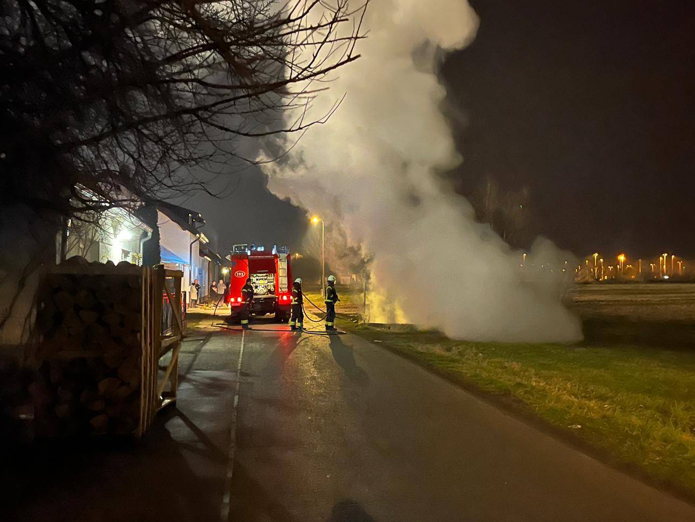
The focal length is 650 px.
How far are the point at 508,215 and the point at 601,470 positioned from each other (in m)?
33.5

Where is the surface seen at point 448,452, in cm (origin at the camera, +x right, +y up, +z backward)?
(112, -212, -721)

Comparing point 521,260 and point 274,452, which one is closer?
point 274,452

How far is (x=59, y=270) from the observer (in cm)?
758

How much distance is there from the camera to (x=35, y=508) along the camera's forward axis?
217 inches

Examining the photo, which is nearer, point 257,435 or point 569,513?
point 569,513

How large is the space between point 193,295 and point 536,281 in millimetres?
19538

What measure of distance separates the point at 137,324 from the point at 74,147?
210 centimetres

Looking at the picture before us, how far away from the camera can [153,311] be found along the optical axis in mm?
8284

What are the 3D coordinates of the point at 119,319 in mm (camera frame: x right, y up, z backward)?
(-2633, -674, -7635)

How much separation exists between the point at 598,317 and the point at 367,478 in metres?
23.3

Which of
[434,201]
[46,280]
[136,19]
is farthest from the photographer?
[434,201]

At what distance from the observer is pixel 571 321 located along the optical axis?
69.2ft

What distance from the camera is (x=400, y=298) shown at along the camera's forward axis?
2322cm

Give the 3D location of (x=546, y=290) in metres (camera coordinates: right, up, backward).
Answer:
(6.77, -1.01, -21.80)

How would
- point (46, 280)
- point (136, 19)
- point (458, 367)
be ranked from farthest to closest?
point (458, 367)
point (46, 280)
point (136, 19)

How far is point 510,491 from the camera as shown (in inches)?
234

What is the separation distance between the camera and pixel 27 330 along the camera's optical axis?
10.4 meters

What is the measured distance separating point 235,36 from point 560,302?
1839 centimetres

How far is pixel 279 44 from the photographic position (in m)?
6.49

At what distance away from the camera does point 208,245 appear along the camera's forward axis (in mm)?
55187

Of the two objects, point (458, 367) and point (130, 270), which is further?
point (458, 367)

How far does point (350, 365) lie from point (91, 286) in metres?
6.84
